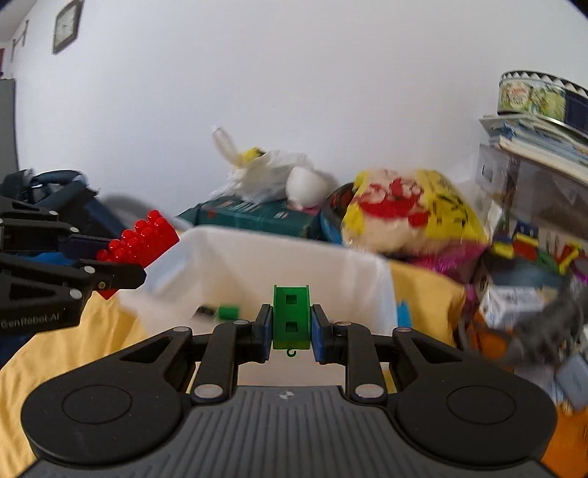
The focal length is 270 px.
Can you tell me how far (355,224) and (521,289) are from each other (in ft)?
0.900

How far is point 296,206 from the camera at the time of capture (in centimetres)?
58.7

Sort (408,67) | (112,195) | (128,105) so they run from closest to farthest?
1. (408,67)
2. (128,105)
3. (112,195)

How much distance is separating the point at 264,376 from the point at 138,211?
922 mm

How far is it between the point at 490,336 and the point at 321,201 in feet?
1.374

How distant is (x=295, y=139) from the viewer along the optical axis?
0.623m

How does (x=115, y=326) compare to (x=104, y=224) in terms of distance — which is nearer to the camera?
(x=115, y=326)

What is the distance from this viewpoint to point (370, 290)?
0.321 metres

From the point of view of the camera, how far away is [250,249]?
359 mm

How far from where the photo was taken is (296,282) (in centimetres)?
36.1

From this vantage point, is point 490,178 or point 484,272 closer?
point 490,178

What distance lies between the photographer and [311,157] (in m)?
0.630

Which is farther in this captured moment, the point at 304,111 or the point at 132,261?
the point at 304,111

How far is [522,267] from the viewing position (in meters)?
0.310

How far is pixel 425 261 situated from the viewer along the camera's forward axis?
42.0 cm

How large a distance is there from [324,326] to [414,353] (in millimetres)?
40

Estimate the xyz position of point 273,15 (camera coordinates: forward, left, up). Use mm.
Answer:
(488, 42, 559)

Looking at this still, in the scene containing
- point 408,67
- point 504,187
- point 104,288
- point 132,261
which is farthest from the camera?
point 408,67

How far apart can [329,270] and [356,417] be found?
299mm

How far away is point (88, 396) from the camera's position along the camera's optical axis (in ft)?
0.137

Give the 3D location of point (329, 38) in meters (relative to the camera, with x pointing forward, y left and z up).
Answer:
(0.481, -0.086, 0.468)

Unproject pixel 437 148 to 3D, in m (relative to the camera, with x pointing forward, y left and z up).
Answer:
(0.515, -0.323, 0.218)

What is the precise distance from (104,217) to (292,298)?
28.87 inches
